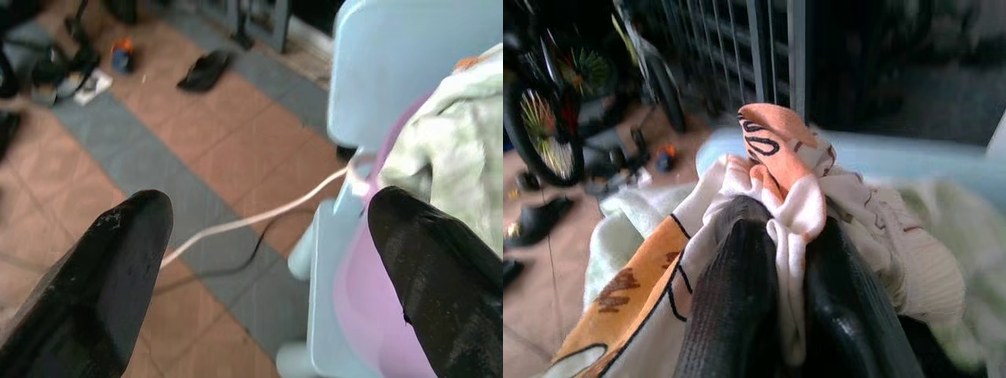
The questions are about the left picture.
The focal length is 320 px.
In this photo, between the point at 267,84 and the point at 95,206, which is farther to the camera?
the point at 267,84

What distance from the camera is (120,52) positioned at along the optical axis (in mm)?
1090

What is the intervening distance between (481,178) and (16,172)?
112.0cm

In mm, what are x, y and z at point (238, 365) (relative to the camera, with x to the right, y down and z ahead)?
(-37, 406, 724)

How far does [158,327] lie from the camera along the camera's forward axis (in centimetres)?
75.7

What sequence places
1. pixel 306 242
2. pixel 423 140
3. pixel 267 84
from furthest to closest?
pixel 267 84
pixel 306 242
pixel 423 140

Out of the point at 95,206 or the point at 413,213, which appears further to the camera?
the point at 95,206

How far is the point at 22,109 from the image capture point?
103.0cm

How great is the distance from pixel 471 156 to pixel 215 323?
2.359 feet

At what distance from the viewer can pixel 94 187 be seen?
915 mm

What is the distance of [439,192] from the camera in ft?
0.584

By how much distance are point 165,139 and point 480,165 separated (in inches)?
36.43

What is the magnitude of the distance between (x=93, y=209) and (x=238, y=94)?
0.578 m

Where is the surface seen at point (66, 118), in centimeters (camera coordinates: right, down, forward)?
(-60.4, -22.4, 101.9)

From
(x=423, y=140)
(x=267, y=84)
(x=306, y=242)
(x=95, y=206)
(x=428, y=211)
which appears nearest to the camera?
(x=428, y=211)

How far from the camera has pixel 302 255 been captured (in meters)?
0.725

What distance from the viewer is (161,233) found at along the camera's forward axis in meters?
0.095

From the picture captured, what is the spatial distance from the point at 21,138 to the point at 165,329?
2.440 ft

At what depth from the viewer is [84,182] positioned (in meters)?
0.921

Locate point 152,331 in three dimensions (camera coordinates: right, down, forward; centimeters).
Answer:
(-24.0, 34.0, 75.3)

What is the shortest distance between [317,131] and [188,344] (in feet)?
2.303

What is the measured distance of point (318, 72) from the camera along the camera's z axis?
111.7 centimetres

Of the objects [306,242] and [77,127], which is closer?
[306,242]
